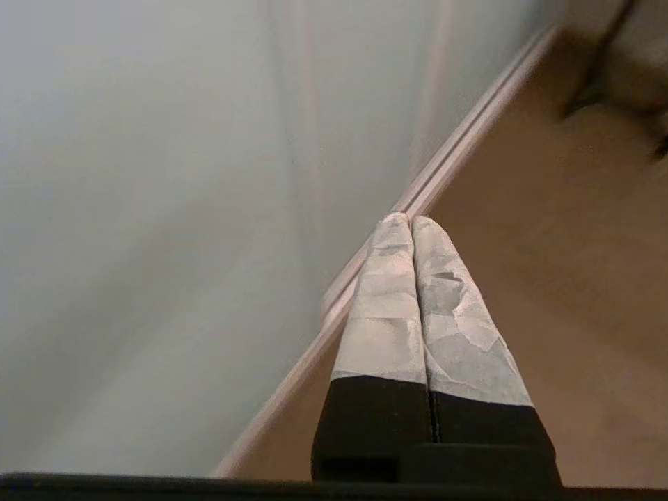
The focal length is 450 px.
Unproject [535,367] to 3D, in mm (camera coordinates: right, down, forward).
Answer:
(462, 267, 983)

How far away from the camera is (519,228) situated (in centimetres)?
115.2

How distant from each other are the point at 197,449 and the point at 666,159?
1.46 m

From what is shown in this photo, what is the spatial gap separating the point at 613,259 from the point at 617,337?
0.707ft

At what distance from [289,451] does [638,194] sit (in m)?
1.15

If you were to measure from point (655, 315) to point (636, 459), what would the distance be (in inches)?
13.84

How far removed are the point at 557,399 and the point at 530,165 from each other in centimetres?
66.1

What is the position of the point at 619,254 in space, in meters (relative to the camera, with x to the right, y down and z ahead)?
(0.747, 0.010, 1.103)

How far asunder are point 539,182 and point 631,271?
1.101ft

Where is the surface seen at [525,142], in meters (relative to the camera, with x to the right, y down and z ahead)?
(0.580, -0.327, 1.304)

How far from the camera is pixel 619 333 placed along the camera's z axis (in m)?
1.00

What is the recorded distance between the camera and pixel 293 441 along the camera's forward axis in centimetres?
89.6

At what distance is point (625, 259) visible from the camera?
109.5 cm

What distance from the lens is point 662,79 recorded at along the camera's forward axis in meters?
1.39

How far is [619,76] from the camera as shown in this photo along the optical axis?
141.3 centimetres

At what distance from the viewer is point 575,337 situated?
1000 millimetres

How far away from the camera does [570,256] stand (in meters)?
1.10

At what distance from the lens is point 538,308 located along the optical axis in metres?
1.05

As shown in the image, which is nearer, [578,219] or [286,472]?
[286,472]

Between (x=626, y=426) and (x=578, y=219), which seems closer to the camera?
(x=626, y=426)
